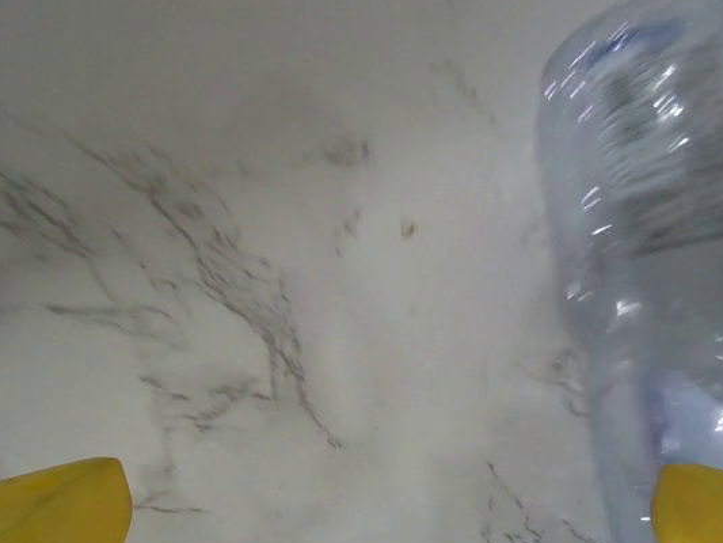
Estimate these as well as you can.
Q1. How much larger is the depth of the point at x=179, y=14 than that of the point at x=38, y=504? I need it in centimetres. No need to be exact. Answer in JSON.
A1. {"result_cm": 7}

Q2. How far is it from the point at x=38, y=504 over to the point at x=638, y=530? I need it in centimetres. No need to be exact. Answer in JSON.
A2. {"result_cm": 15}

Q3. what is distance of the point at x=339, y=344 to the camera
I need it in centimetres. No need to be exact. Answer in JSON.
A3. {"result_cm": 14}

Q4. Please report the distance between the lens and the point at x=25, y=60. I need it in centimetres. No need to be exact. Answer in JSON.
A4. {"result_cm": 14}

Q5. From this vantage point, how far off is the point at x=638, y=530? I need it in centimetres. No need to be exact. Answer in JSON.
A5. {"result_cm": 15}

Q6. In the actual world, the point at x=25, y=60 is how far from the point at x=380, y=451? I need it in centimetres. No need to be exact. Answer in JSON.
A6. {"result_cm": 13}

Q7. Camera distance of the point at x=448, y=54? I need it in centimetres. No need to be exact. Answer in JSON.
A7. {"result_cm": 15}

